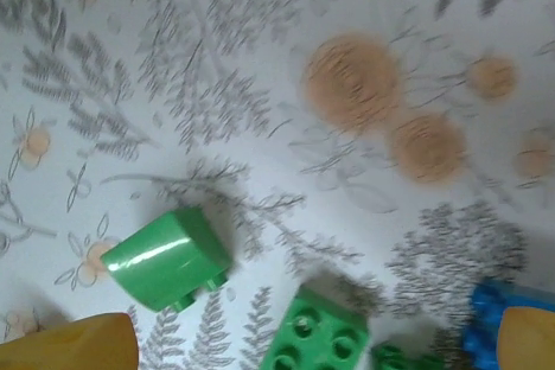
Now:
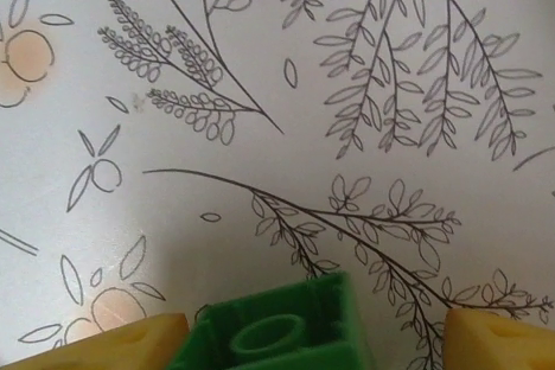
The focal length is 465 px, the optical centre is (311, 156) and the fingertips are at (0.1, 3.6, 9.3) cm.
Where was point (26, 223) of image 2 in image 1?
[49, 221]
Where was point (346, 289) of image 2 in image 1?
[204, 215]
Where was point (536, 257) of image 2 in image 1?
[290, 177]
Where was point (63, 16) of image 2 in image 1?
[51, 119]
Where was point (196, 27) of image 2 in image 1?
[110, 111]
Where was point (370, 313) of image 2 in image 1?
[220, 224]
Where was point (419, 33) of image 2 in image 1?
[209, 88]
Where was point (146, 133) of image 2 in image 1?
[97, 165]
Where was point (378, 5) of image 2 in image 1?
[188, 81]
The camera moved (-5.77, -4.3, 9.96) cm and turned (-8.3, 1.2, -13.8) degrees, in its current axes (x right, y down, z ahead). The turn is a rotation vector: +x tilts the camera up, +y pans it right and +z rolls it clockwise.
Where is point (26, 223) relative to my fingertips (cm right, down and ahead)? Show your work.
Same point in image 1: (49, 221)
Lens distortion: small
Without the rotation = (49, 221) rotated by (8.3, -1.2, 13.8) degrees = (36, 88)
Disparity in y = 88 − 223 = -135 px
Pixels from centre = 88 − 156 = -68 px
Depth = (focal length × move down − pixels from centre × move ahead) / disparity = (465 × (-4.3) − (-68) × 9.96) / (-135) = (-1999.5 − (-677.28)) / (-135) = -1322.22 / (-135) = 9.8 cm
Right of the camera = (x − centre x) × depth / focal length = (26 − 311) × 9.8 / 465 = -6.0 cm
Down from the camera = (y − centre y) × depth / focal length = (223 − 156) × 9.8 / 465 = 1.4 cm
Offset = (right, down, depth) − fingertips = (-6.0, 1.4, 9.8) − (0.1, 3.6, 9.3) = (-6.1, -2.2, 0.5) cm
If I closed now, would that point be between the fingertips? no
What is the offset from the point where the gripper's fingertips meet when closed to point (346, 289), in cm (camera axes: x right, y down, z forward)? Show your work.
Same point in image 1: (204, 215)
Lens distortion: small
Without the rotation = (204, 215) rotated by (8.3, -1.2, 13.8) degrees = (191, 120)
Disparity in y = 120 − 289 = -169 px
Pixels from centre = 120 − 156 = -36 px
Depth = (focal length × move down − pixels from centre × move ahead) / disparity = (465 × (-4.3) − (-36) × 9.96) / (-169) = (-1999.5 − (-358.56)) / (-169) = -1640.94 / (-169) = 9.7 cm
Right of the camera = (x − centre x) × depth / focal length = (346 − 311) × 9.7 / 465 = 0.7 cm
Down from the camera = (y − centre y) × depth / focal length = (289 − 156) × 9.7 / 465 = 2.8 cm
Offset = (right, down, depth) − fingertips = (0.7, 2.8, 9.7) − (0.1, 3.6, 9.3) = (0.6, -0.8, 0.4) cm
If I closed now, would that point be between the fingertips? maybe
